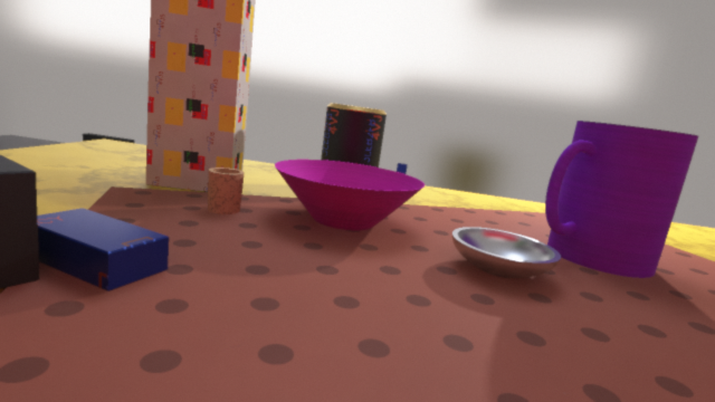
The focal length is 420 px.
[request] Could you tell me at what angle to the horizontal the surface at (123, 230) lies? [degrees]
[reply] 0 deg
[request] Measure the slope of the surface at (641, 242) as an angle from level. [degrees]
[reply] 89 deg
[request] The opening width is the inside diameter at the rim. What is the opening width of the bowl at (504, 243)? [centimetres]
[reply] 7 cm
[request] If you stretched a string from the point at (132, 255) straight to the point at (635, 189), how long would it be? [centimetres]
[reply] 37 cm
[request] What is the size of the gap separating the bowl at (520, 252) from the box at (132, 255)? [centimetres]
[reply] 20 cm
